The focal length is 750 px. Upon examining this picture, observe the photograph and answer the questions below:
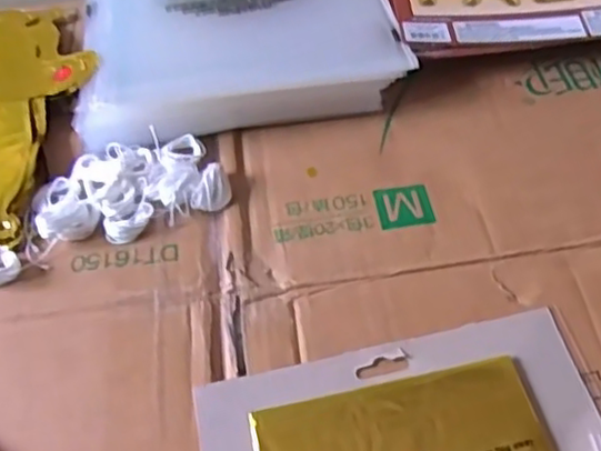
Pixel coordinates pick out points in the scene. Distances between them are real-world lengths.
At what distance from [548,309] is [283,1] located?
1.024ft

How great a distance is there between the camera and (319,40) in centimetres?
53.6

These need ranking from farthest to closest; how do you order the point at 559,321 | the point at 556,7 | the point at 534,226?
the point at 556,7 → the point at 534,226 → the point at 559,321

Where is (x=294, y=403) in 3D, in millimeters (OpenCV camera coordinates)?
(-3, 91, 386)

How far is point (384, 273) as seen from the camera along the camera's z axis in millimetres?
433

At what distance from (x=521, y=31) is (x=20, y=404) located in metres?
0.41

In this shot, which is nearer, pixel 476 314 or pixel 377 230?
pixel 476 314

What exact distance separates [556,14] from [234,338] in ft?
1.10

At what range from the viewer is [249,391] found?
395mm

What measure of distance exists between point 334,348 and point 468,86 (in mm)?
236

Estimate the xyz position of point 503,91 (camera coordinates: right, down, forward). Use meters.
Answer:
(0.145, -0.095, 0.529)

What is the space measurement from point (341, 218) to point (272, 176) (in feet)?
0.20

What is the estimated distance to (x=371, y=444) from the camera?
0.37 meters

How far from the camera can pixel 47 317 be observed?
436mm

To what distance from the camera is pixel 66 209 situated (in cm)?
47.0

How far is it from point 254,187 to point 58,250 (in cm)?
12.7

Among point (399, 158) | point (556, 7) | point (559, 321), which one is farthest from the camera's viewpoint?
point (556, 7)

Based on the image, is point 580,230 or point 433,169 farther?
point 433,169

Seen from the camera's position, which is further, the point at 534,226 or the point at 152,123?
the point at 152,123

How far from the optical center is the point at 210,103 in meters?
0.50

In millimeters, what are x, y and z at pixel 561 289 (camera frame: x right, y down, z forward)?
(145, 35, 416)

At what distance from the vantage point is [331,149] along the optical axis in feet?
1.65

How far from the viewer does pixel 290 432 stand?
37.8 cm
